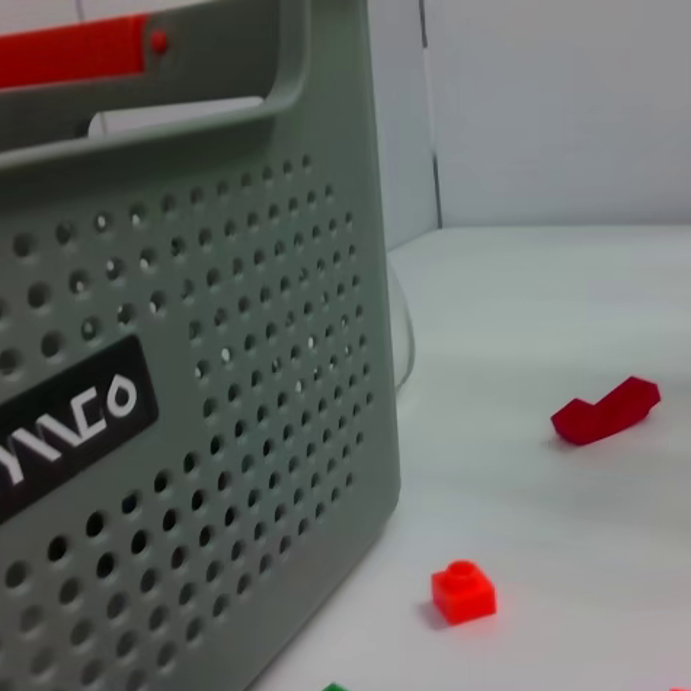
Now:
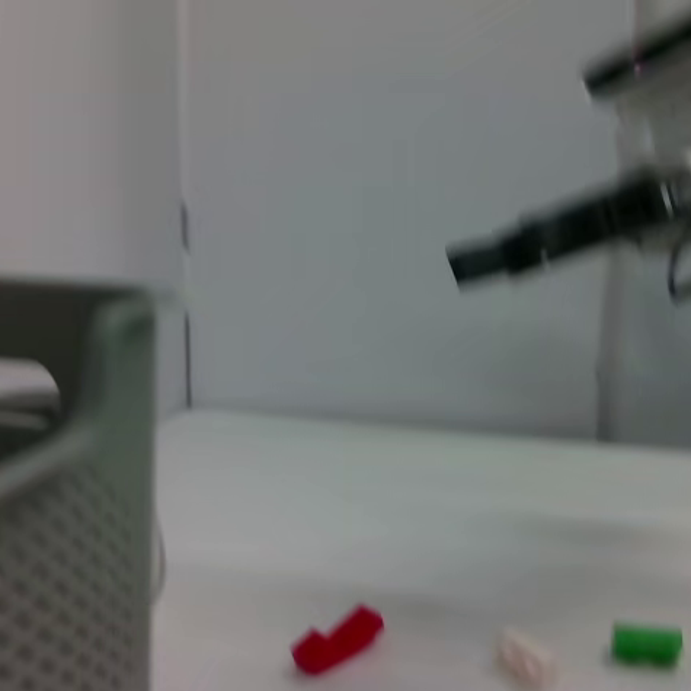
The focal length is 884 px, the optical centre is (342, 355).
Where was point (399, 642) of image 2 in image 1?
[679, 416]
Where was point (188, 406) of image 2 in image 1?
[438, 228]
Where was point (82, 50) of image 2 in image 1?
out of view
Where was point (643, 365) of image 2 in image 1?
out of view
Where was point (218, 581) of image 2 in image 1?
[469, 366]
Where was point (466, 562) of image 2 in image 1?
out of view
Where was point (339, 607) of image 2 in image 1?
[607, 385]
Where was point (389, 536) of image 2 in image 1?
[663, 324]
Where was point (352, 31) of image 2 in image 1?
out of view
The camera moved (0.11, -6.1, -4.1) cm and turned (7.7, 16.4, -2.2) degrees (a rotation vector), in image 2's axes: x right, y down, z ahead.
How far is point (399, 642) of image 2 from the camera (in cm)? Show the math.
In image 1: (679, 416)
Lens distortion: small
Without the rotation = (679, 416) rotated by (-7.7, -16.4, 2.2) degrees = (410, 538)
Shift in y = 538 - 642 = -104 px
Pixels from centre = 538 - 355 = 183 px
Depth = (focal length · move down - pixels from centre · move ahead) / shift = (884 · (-6.1) - 183 · (-4.1)) / (-104) = (-5392.4 - (-750.3)) / (-104) = -4642.1 / (-104) = 44.6 cm
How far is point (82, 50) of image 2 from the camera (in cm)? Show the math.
In image 1: out of view, so can't triangulate
Depth ≈ 68.6 cm
